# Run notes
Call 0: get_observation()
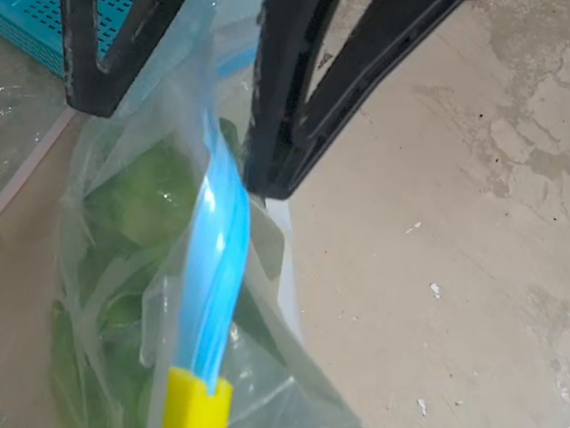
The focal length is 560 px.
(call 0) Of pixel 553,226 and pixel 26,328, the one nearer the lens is pixel 26,328.
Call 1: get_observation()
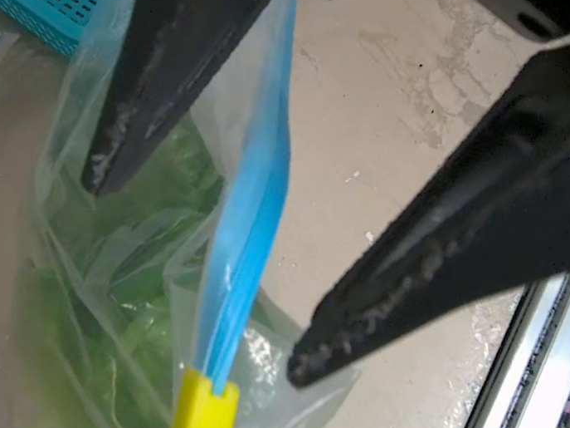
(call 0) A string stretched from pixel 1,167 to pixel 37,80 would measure 10.1 centimeters.
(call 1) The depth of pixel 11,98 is 43.2 centimeters.
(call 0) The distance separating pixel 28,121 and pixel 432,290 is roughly 37.4 centimeters.
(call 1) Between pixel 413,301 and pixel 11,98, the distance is 43.2 centimeters.
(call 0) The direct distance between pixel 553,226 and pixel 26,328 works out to 40.2 centimeters.
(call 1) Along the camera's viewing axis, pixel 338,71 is 49.3 centimeters out.
